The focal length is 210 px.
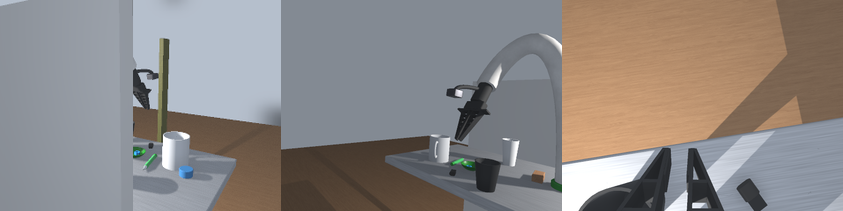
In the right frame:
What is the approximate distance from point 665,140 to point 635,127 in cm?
18.5

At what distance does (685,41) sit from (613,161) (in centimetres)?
108.4

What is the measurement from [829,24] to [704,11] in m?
0.766

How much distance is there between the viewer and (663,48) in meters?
1.245

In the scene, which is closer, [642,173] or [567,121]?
[642,173]

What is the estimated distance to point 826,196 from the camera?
26.2cm

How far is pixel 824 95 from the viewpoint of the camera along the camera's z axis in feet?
3.959

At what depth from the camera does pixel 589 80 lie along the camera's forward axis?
122.4 centimetres

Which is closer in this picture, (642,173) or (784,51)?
(642,173)

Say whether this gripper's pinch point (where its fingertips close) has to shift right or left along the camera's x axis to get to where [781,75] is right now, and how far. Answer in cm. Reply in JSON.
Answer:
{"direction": "right", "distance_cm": 48.4}

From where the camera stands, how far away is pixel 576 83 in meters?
1.222

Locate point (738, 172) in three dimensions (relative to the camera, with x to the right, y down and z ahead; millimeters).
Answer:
(47, 87, 266)

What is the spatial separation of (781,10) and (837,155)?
1.234 metres

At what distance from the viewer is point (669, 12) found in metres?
1.271

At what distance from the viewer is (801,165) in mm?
266

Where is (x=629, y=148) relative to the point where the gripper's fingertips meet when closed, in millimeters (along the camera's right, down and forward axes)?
(-406, 213, 1048)

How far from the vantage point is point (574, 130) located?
3.903 ft

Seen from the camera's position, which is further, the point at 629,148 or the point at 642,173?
the point at 629,148

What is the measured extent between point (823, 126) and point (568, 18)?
4.963 ft

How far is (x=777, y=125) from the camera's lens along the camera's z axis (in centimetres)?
118.7

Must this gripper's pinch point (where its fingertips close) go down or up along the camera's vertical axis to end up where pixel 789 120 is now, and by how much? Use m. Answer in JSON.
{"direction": "down", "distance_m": 0.053}

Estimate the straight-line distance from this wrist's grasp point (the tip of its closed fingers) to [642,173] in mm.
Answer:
162

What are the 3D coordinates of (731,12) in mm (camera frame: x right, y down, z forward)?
(177, -575, 1270)

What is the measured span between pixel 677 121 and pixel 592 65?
24.07 inches

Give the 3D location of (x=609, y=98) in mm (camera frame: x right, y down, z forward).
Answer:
(-545, -40, 1210)
